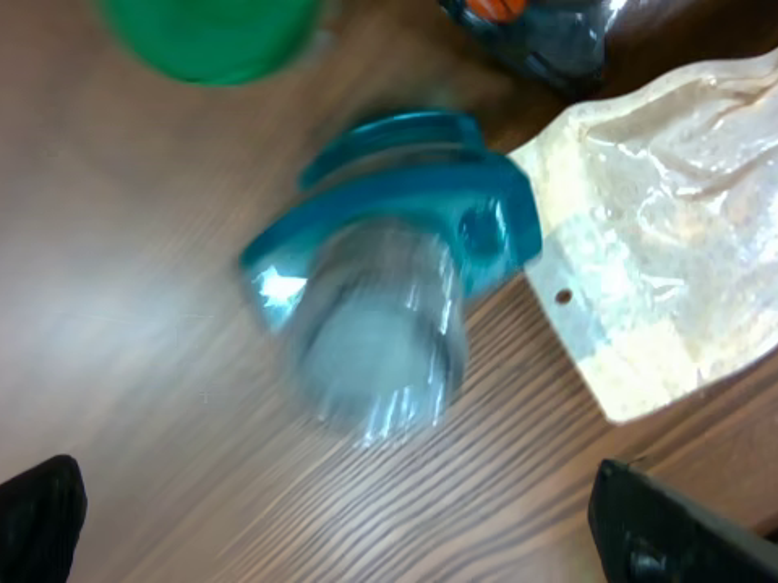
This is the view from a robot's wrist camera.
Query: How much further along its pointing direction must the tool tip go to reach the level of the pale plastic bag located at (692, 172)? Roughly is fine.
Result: Approx. 5 inches
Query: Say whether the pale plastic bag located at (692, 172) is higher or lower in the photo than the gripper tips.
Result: Higher
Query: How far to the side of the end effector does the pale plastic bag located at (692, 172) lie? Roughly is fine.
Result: 5 inches to the right
